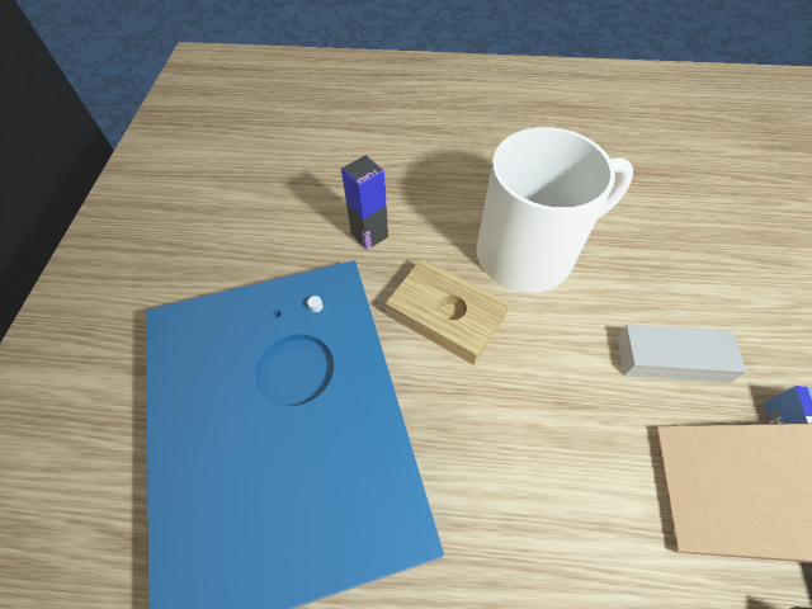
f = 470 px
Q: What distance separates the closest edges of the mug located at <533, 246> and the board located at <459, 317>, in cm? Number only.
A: 2.3
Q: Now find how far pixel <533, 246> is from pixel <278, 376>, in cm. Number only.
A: 19.5
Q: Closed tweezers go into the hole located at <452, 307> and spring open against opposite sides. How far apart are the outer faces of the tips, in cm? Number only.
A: 2.1
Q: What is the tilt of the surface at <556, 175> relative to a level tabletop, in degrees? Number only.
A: 90
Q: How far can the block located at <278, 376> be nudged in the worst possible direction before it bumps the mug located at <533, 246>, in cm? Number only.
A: 9.8
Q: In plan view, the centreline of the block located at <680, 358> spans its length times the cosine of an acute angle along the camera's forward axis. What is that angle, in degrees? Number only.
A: 85
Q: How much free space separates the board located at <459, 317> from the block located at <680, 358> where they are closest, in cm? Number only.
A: 8.2
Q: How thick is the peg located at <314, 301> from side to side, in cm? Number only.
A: 1.0
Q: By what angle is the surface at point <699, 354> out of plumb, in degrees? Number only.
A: 90
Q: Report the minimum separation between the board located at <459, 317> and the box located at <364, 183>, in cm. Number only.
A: 4.4
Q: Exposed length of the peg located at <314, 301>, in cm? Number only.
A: 0.7
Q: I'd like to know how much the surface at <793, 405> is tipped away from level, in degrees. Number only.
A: 90
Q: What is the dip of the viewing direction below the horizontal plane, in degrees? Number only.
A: 58
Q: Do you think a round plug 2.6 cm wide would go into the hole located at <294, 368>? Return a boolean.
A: True
